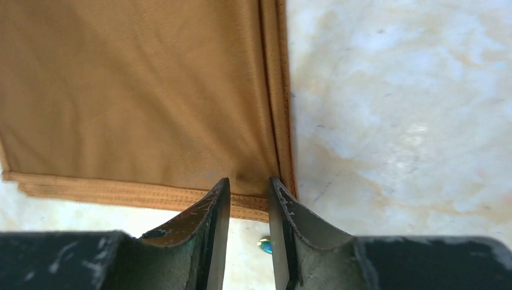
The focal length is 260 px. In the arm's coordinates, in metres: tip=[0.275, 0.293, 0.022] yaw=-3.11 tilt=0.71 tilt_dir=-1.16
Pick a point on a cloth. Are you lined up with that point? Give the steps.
Cloth: pixel (144, 87)
Spot straight below the gripper: (252, 179)
Gap right in the picture ≈ -0.070 m
Gap up in the picture ≈ 0.053 m
Picture right, in the arm's axes = (cos(yaw), sin(yaw)) = (cos(-3.11), sin(-3.11)) = (-1.000, -0.032)
Picture up, in the arm's axes = (-sin(yaw), cos(yaw)) = (0.032, -1.000)
Move = gap right × picture right + gap up × picture up = -0.070 × (-1.000, -0.032) + 0.053 × (0.032, -1.000) = (0.072, -0.051) m
Goal = tip + move = (0.275, 0.293) + (0.072, -0.051) = (0.347, 0.242) m
Distance to move = √(0.072² + (-0.051)²) = 0.088 m
Lined up (within 0.02 m)? 0.088 ≥ 0.02, so no
